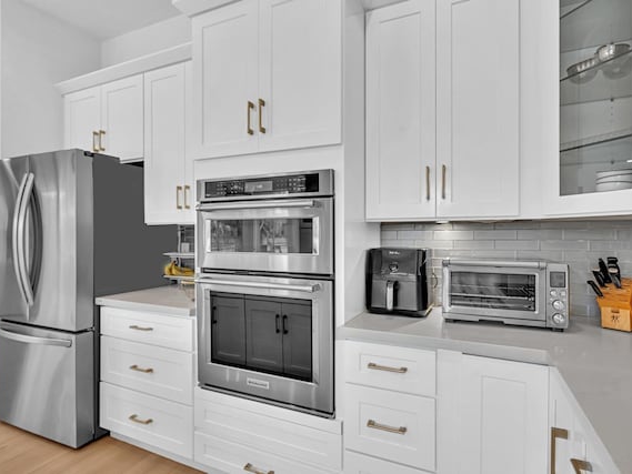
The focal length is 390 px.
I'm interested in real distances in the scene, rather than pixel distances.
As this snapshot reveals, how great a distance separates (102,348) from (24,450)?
0.73 m

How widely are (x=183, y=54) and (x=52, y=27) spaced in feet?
4.70

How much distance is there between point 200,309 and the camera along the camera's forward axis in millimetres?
2086

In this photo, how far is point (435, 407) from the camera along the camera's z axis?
1.50 meters

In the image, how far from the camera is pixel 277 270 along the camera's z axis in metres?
1.88

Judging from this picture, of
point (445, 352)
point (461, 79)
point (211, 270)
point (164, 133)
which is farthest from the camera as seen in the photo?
point (164, 133)

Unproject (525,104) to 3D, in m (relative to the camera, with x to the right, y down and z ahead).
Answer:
(0.90, -0.57, 1.64)

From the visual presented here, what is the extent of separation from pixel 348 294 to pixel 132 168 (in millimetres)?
1867

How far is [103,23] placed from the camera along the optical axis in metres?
3.17

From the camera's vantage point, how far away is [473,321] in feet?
5.62

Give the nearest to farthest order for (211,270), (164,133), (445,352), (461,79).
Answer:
(445,352) → (461,79) → (211,270) → (164,133)

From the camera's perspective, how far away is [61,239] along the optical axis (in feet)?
7.82

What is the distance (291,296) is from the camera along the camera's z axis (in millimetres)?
1825

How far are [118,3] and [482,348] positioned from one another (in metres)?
3.29

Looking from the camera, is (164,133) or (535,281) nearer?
(535,281)

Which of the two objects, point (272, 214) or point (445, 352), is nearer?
point (445, 352)

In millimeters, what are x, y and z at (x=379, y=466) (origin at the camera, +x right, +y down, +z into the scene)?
(263, 955, 1611)

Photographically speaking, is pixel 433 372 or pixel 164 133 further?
pixel 164 133

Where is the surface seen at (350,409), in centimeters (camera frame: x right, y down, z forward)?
(15, 74, 168)

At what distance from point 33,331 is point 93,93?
174 cm

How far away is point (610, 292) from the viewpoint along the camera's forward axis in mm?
1591

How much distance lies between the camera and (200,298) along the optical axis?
82.0 inches

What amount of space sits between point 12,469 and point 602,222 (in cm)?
332
